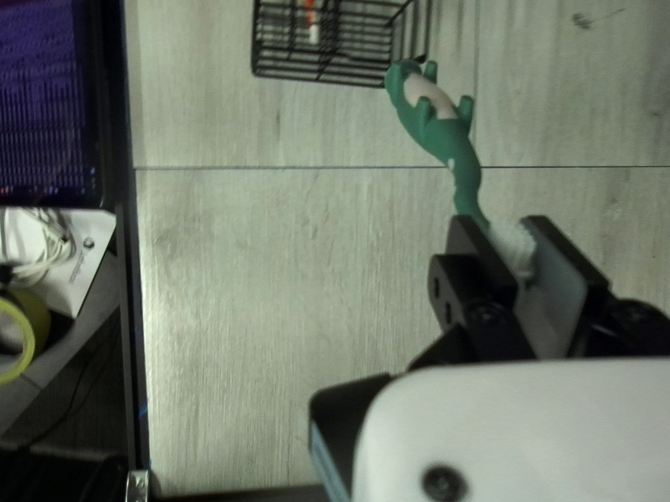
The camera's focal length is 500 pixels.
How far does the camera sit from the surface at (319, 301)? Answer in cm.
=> The camera depth at the surface at (319, 301) is 46.6 centimeters.
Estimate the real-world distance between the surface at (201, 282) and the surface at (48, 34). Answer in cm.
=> From the surface at (201, 282) to the surface at (48, 34) it is 24.3 centimeters.
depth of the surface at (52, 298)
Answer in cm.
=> The range from the camera to the surface at (52, 298) is 55.0 centimeters.
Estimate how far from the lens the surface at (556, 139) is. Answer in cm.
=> Measured from the camera, the surface at (556, 139) is 48.8 centimeters away.
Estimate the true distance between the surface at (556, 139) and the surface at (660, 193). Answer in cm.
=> The distance from the surface at (556, 139) to the surface at (660, 193) is 12.4 centimeters.
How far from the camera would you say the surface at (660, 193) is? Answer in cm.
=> The depth of the surface at (660, 193) is 51.6 centimeters.
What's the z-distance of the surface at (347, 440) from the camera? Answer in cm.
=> From the viewpoint of this photo, the surface at (347, 440) is 9.7 centimeters away.
